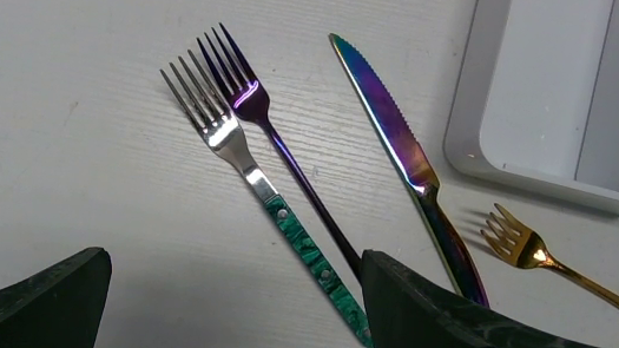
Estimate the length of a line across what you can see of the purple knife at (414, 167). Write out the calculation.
True size ≈ 2.1 cm
Endpoints: (400, 175), (428, 160)
Apparent size = √((428 − 400)² + (175 − 160)²) = 32 px
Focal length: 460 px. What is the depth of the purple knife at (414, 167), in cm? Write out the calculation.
Distance from the camera = focal length × true size ÷ apparent size = 460 × 2.1 ÷ 32 = 30.2 cm
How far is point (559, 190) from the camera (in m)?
0.274
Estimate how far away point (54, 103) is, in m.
0.281
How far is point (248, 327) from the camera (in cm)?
29.2
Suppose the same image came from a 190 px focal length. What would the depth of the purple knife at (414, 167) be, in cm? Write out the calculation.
Distance from the camera = focal length × true size ÷ apparent size = 190 × 2.1 ÷ 32 = 12.5 cm
